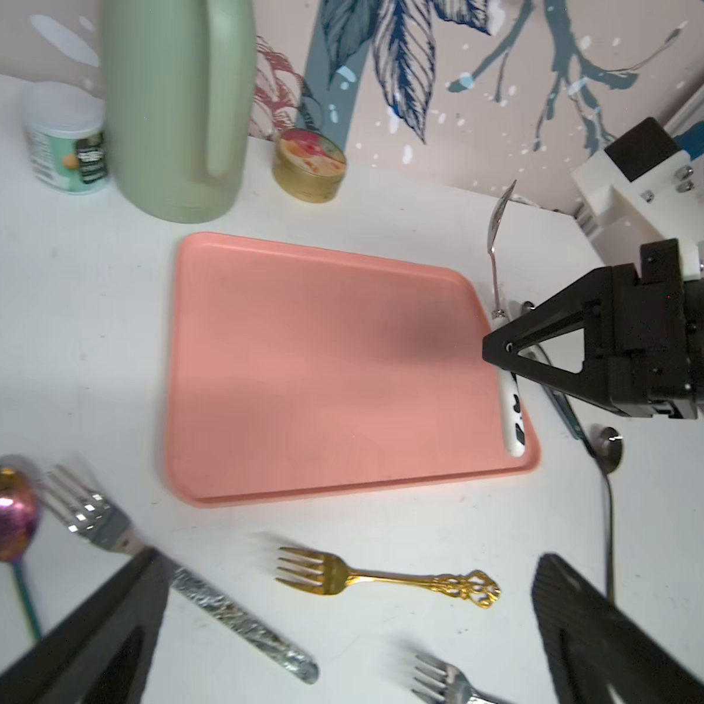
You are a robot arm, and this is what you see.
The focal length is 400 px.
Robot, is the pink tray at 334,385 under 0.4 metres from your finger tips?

yes

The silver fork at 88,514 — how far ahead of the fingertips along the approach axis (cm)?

about 12.8 centimetres

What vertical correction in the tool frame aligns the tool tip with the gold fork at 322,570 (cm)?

down: 19.2 centimetres

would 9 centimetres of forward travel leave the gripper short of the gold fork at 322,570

yes

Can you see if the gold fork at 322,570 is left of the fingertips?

yes

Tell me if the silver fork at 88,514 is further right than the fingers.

no

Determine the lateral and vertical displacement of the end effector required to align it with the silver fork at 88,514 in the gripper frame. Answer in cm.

left: 18.0 centimetres, then down: 13.0 centimetres

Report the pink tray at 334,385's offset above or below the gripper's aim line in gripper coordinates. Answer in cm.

down: 12.4 centimetres

